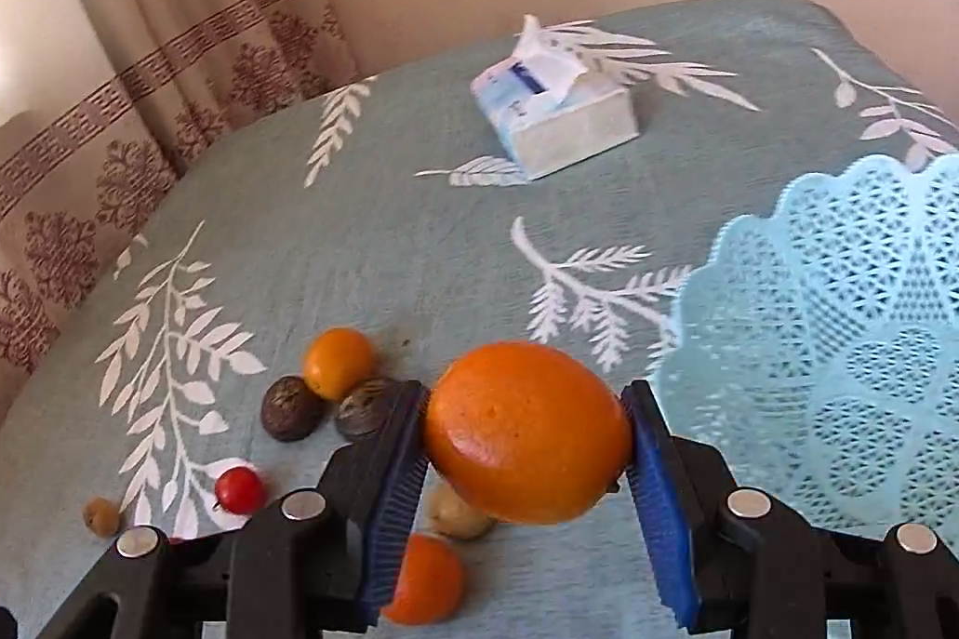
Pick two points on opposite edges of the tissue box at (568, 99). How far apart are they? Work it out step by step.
True size ≈ 9.0 cm
Edge pixels: (495, 130), (612, 81)
Apparent size = √((612 − 495)² + (130 − 81)²) = 127 px
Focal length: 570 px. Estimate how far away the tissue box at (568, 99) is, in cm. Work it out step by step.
Distance from the camera = focal length × true size ÷ apparent size = 570 × 9.0 ÷ 127 = 40.4 cm
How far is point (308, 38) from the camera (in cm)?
109.9
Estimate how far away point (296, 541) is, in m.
0.07
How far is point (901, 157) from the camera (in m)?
0.30
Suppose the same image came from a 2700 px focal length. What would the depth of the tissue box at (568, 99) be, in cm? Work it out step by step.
Distance from the camera = focal length × true size ÷ apparent size = 2700 × 9.0 ÷ 127 = 191.3 cm
